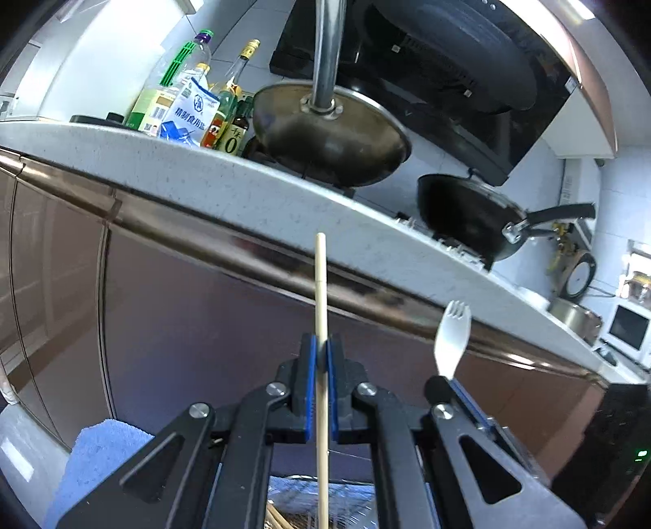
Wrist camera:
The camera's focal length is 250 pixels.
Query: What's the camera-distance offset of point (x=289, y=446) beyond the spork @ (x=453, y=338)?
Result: Point (x=289, y=446) is 3.8 inches farther back.
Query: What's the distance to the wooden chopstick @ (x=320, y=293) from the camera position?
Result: That's 5.1 inches.
